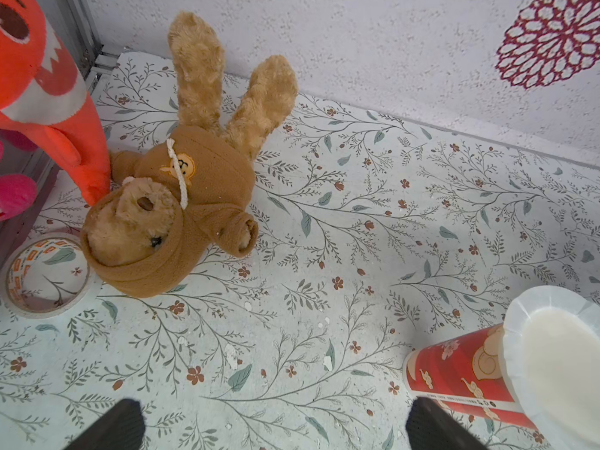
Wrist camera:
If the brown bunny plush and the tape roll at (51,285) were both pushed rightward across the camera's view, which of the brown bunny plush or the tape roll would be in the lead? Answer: the brown bunny plush
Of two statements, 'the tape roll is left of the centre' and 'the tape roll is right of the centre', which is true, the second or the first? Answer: the first
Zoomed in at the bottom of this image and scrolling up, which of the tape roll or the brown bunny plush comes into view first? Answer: the tape roll
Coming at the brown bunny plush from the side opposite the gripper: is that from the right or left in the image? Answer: left
